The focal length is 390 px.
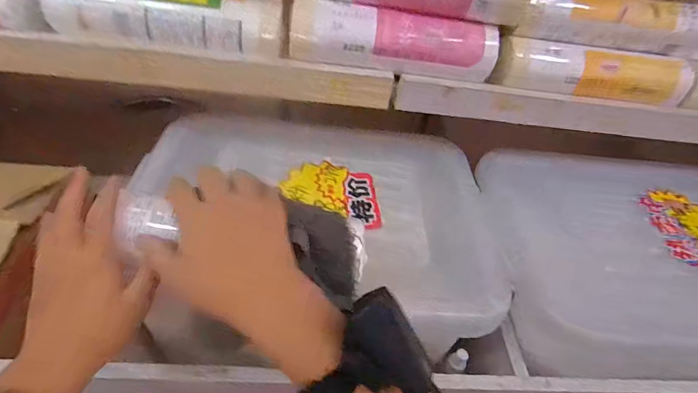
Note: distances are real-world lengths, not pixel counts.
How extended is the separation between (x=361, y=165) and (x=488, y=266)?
205mm

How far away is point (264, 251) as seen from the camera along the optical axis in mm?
293

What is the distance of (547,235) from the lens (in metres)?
0.470

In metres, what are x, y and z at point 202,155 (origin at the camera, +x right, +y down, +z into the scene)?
(-0.191, -0.053, 0.507)

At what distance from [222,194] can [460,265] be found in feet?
0.859

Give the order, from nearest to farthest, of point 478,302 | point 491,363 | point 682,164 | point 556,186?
point 478,302, point 491,363, point 556,186, point 682,164

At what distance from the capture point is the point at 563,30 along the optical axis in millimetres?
463

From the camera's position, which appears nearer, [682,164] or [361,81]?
[361,81]

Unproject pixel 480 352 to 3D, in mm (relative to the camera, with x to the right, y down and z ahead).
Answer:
(159, 188, 471)

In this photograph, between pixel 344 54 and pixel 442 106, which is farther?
pixel 442 106

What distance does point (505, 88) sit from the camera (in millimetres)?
467

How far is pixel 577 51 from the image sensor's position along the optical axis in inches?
18.25

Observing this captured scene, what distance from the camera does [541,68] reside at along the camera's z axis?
1.486 ft

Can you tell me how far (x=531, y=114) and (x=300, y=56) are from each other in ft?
0.939

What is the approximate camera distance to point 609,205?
50.6 cm

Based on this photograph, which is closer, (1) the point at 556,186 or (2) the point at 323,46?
(2) the point at 323,46

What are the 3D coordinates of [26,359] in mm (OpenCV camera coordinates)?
(-232, 117, 279)

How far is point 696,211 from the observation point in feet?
1.723

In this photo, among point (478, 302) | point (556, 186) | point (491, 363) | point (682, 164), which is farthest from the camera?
point (682, 164)

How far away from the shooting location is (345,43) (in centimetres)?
43.2

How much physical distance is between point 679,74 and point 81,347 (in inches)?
26.14

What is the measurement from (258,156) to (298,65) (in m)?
0.139

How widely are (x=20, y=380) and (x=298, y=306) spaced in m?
0.200
